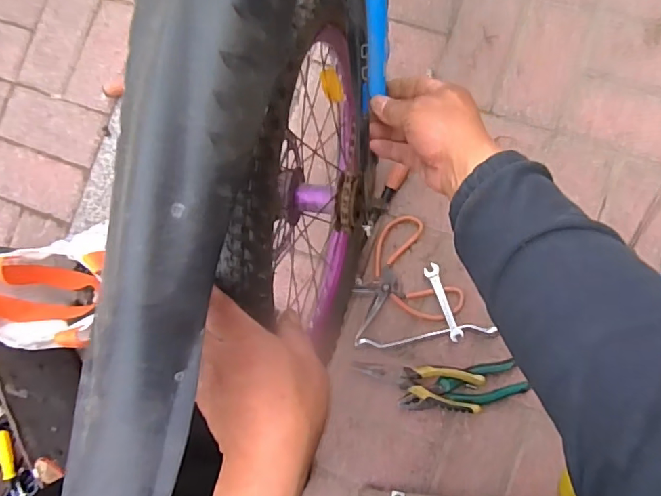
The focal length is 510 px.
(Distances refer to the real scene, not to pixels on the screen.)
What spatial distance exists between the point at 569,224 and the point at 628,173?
494mm

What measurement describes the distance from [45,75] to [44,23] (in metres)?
0.093

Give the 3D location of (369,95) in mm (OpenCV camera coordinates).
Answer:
(37, -143, 480)

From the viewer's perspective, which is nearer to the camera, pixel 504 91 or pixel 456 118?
pixel 456 118

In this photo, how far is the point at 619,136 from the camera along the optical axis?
2.490 ft

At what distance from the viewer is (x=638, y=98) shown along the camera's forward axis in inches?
29.87

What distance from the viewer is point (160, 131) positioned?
0.261m

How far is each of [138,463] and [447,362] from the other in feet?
1.852

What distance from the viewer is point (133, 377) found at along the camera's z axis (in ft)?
0.893

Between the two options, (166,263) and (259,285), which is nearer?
(166,263)

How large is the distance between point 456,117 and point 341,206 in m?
0.161

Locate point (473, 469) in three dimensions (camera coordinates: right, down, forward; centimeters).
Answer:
(20.9, 32.4, 74.6)

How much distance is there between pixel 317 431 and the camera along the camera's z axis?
341 millimetres

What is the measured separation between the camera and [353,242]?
75.7 centimetres

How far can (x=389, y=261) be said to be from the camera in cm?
77.8

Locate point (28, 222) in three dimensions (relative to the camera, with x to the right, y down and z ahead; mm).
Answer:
(-511, -43, 850)

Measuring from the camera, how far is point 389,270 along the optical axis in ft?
2.550

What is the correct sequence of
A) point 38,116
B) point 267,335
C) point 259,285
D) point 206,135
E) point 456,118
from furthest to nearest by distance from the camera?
point 38,116 > point 456,118 > point 259,285 > point 267,335 > point 206,135

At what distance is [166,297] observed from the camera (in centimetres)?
26.9

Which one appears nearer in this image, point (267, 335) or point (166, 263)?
point (166, 263)

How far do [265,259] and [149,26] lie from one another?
0.571ft

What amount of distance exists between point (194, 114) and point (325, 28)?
308 millimetres

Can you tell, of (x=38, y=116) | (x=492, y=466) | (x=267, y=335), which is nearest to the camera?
(x=267, y=335)
